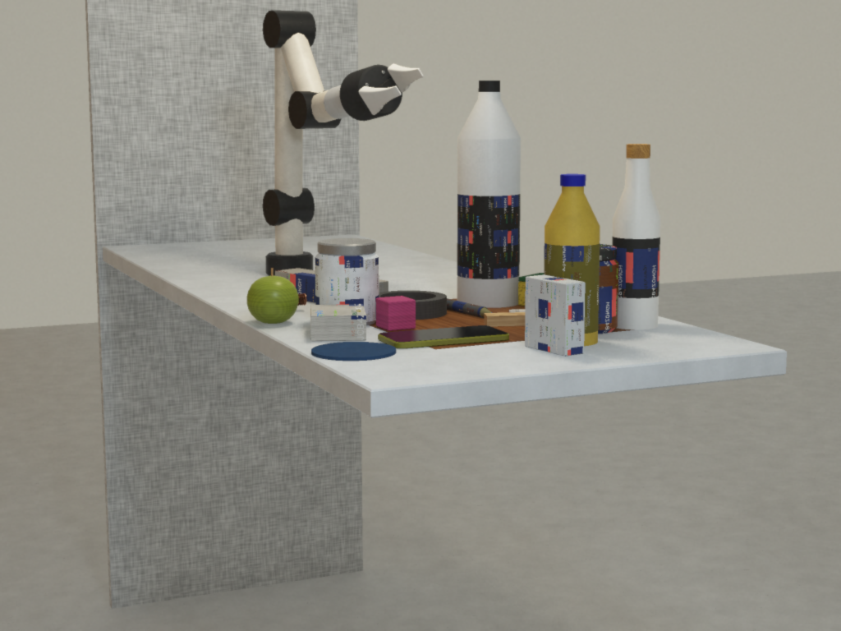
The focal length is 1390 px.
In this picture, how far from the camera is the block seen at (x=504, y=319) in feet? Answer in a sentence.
From the viewpoint of this photo, the block seen at (x=504, y=319) is 5.8 ft away.

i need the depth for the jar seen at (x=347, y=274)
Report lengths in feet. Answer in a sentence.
Relative to the camera, the jar seen at (x=347, y=274) sits at a depth of 5.8 ft.

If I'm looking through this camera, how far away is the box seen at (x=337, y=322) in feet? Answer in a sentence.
The range from the camera to the box seen at (x=337, y=322) is 5.5 ft.

